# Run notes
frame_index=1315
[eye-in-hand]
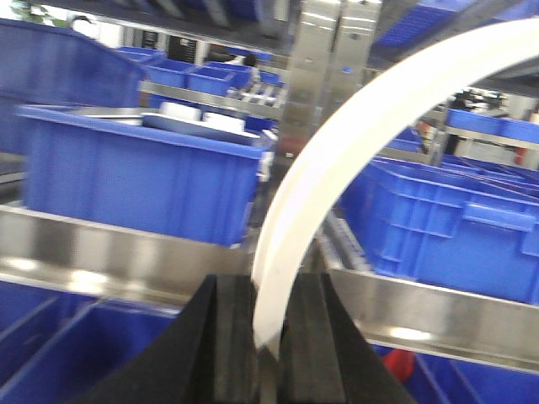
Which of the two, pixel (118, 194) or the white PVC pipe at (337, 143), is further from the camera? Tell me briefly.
Pixel (118, 194) is deeper.

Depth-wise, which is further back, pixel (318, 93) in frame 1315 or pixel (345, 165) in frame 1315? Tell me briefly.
Pixel (318, 93) in frame 1315, it's more distant.

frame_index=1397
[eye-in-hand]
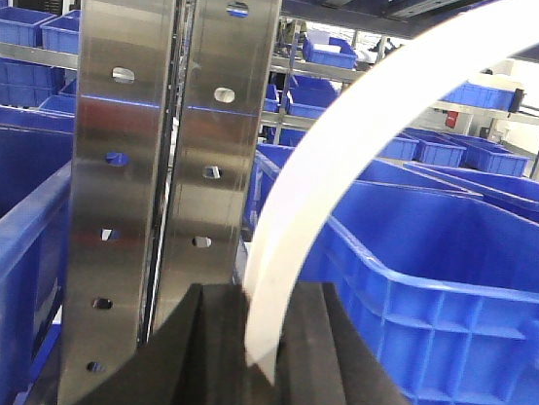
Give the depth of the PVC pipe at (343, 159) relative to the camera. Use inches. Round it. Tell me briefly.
It's about 4 inches away.

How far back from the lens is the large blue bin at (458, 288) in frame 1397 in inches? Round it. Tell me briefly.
Roughly 12 inches from the viewpoint.

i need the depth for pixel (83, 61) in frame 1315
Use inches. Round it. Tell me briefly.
I'd say 36 inches.

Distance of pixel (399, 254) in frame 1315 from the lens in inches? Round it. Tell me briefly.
About 25 inches from the camera.

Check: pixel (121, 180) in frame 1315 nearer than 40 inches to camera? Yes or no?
Yes

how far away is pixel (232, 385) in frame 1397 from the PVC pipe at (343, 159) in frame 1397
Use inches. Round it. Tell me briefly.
About 2 inches apart.

